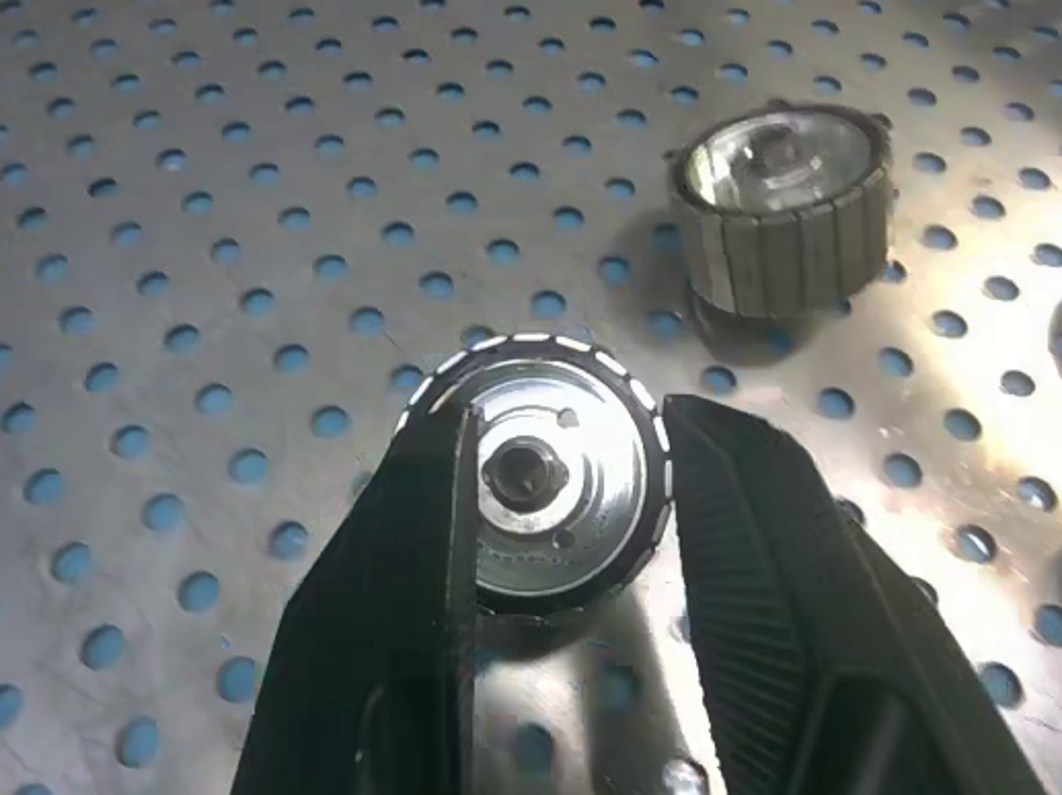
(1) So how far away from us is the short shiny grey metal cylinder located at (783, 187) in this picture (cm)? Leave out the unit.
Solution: 14.6
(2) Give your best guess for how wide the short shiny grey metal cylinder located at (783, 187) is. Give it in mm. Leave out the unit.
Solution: 36
